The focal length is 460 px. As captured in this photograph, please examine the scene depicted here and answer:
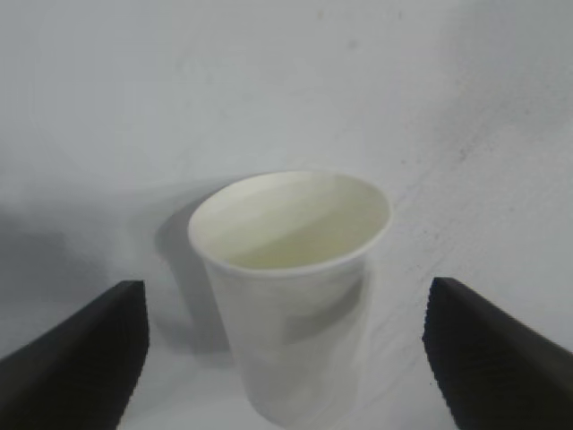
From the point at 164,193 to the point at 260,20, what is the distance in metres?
0.097

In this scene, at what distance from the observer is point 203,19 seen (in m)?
0.202

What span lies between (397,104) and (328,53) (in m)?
0.042

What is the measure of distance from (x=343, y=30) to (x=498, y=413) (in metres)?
0.168

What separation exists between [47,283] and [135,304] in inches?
6.53

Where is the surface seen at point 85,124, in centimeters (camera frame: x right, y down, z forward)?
(-10.1, -3.9, 22.8)

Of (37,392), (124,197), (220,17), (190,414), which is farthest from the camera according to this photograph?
(190,414)

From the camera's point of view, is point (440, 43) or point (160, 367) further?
point (160, 367)

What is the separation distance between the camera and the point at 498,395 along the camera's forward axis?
88mm

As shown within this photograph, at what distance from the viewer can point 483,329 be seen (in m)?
0.094

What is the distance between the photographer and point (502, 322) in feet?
0.311

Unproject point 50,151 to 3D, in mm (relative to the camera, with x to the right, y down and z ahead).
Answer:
(-121, -26, 233)

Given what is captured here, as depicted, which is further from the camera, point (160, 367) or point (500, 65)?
point (160, 367)

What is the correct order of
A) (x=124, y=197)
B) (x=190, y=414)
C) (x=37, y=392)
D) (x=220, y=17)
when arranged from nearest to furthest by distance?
(x=37, y=392)
(x=220, y=17)
(x=124, y=197)
(x=190, y=414)

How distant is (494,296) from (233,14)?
0.654 feet

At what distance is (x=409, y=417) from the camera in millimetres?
283

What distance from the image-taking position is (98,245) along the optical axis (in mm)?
244

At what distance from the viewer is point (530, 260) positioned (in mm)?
249

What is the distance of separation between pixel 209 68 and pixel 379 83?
0.080m

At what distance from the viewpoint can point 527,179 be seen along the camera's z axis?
235mm

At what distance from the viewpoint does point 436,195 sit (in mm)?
239

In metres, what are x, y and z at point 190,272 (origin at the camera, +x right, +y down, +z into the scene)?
(-0.055, 0.037, 0.248)
